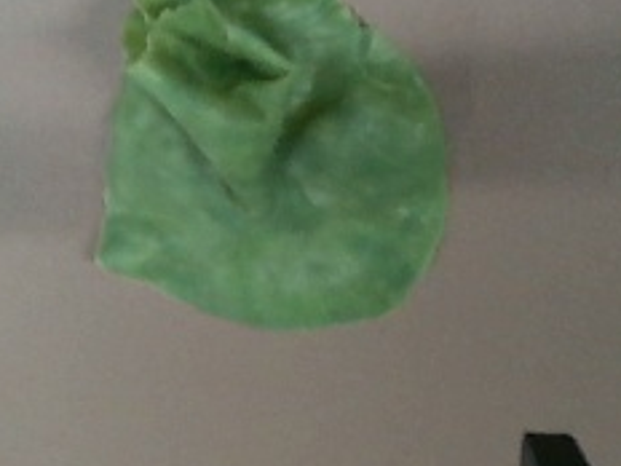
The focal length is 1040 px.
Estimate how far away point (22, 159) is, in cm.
27.3
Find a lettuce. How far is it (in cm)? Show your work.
Position in the image: (269, 140)
Opposite edges: (121, 87), (426, 87)
Span in the image = 426 - 121 = 305 px
Actual span: about 7.6 cm
Depth = focal length * actual span / span in the image = 1040 * 7.6 / 305 = 25.9 cm
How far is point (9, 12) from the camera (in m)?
0.26
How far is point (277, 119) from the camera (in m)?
0.25
